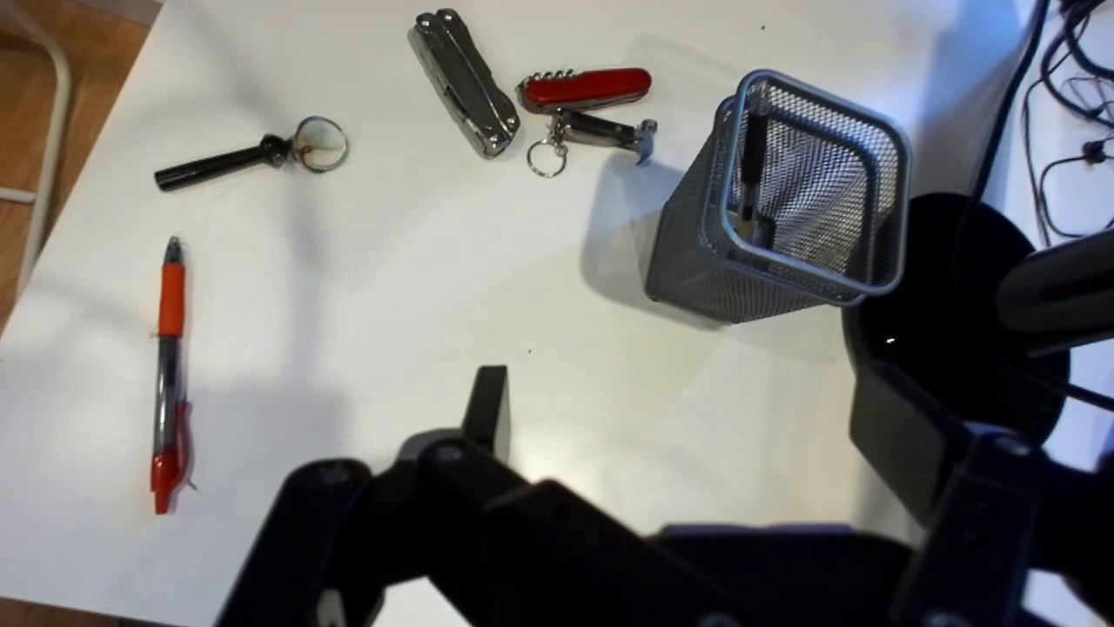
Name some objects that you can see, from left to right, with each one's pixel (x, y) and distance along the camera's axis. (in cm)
red pen: [170, 461]; 31.8 cm
small magnifying glass: [318, 144]; 38.2 cm
red pocket knife: [546, 92]; 41.5 cm
mesh pencil holder: [795, 197]; 37.7 cm
black round lamp base: [946, 335]; 44.5 cm

